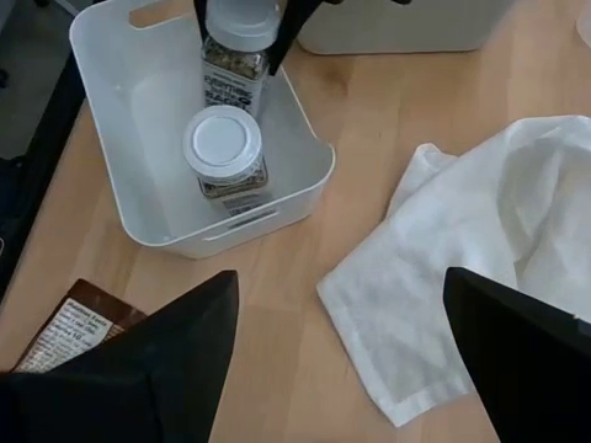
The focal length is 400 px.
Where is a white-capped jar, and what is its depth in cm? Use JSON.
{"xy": [223, 142], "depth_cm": 22.3}
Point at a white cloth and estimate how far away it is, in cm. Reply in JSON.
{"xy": [530, 211], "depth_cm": 29.2}
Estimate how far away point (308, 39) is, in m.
0.36
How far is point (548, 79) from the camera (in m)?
0.36
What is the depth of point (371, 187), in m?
0.34
